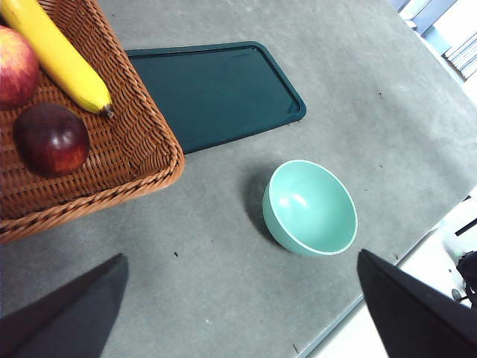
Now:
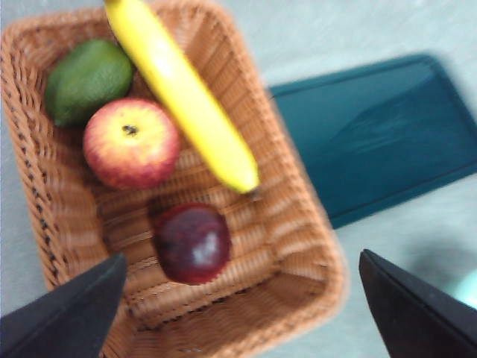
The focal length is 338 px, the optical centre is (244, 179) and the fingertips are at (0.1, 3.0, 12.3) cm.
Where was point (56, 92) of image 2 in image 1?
out of view
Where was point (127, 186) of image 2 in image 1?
out of view
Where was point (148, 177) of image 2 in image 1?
[9, 82]
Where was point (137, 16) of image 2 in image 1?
out of view
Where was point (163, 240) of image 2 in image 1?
[20, 124]
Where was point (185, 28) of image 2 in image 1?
out of view
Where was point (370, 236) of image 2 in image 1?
[214, 159]
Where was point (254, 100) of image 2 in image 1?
[108, 39]
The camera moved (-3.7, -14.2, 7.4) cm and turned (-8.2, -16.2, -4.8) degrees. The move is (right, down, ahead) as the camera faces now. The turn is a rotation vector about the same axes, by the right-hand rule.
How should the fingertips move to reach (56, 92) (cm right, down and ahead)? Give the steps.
In image 1: out of view, so can't triangulate
Depth ≈ 26.3 cm
Right of the camera = (x - centre x) * depth / focal length = (56 - 244) * 26.3 / 338 = -14.6 cm
Down from the camera = (y - centre y) * depth / focal length = (92 - 179) * 26.3 / 338 = -6.8 cm
Offset = (right, down, depth) - fingertips = (-14.6, -6.8, 26.3) - (0.1, 3.0, 12.3) = (-14.7, -9.8, 14.0) cm
Between the fingers? no
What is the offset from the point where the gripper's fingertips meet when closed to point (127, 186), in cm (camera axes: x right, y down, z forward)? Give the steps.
In image 1: out of view, so can't triangulate
Depth ≈ 25.4 cm
Right of the camera = (x - centre x) * depth / focal length = (127 - 244) * 25.4 / 338 = -8.8 cm
Down from the camera = (y - centre y) * depth / focal length = (186 - 179) * 25.4 / 338 = 0.5 cm
Offset = (right, down, depth) - fingertips = (-8.8, 0.5, 25.4) - (0.1, 3.0, 12.3) = (-8.9, -2.5, 13.1) cm
Between the fingers? no
